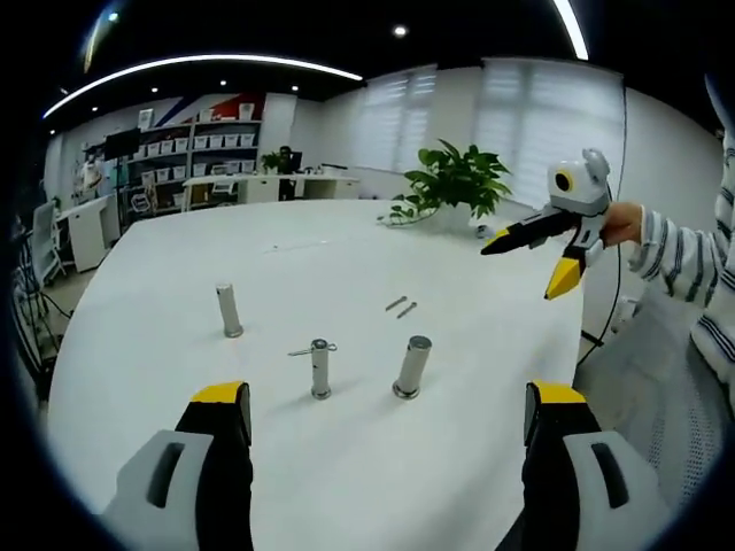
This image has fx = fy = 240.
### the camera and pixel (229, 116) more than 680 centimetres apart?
no

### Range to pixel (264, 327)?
27.0 centimetres

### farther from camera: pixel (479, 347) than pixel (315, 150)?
no

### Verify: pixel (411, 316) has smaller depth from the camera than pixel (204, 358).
no

